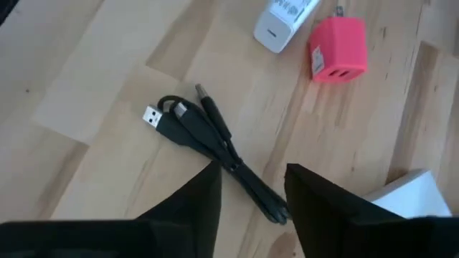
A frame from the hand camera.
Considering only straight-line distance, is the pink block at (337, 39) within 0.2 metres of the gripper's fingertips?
yep
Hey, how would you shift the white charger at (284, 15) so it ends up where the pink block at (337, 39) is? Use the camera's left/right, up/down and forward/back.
right by 0.040 metres, down by 0.012 metres, forward by 0.011 metres
